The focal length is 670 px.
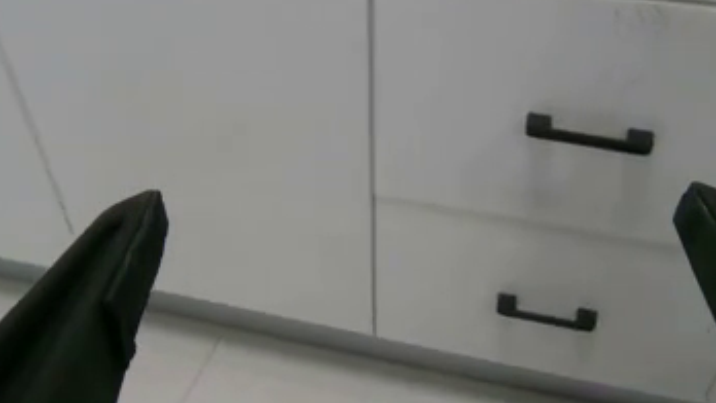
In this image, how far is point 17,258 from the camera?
0.907 meters

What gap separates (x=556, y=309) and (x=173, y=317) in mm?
512

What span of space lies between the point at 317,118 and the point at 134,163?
22.9 centimetres

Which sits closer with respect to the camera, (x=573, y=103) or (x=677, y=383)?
(x=573, y=103)

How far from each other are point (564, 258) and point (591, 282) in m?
0.039

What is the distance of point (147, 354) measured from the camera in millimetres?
881

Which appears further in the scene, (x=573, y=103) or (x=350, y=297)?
(x=350, y=297)

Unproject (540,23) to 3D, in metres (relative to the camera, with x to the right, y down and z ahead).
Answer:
(0.138, -0.133, 0.516)

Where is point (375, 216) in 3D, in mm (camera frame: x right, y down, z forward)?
(20, 16, 674)

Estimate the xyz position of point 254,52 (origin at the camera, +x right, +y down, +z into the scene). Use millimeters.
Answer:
(-89, -129, 609)

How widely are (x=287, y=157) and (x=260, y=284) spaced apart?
7.43 inches

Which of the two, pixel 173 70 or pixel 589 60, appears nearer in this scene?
pixel 589 60

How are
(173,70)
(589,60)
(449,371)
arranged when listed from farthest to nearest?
1. (449,371)
2. (173,70)
3. (589,60)

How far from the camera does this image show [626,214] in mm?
587

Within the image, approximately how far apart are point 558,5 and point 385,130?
0.181m

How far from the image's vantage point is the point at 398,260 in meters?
0.697

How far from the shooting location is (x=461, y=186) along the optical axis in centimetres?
62.1

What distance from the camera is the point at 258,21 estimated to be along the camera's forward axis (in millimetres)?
591

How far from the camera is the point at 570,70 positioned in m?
0.529

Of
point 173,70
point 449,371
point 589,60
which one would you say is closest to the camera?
point 589,60

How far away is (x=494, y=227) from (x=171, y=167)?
0.339 m

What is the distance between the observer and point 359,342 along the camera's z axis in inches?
33.46

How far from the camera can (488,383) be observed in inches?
32.38
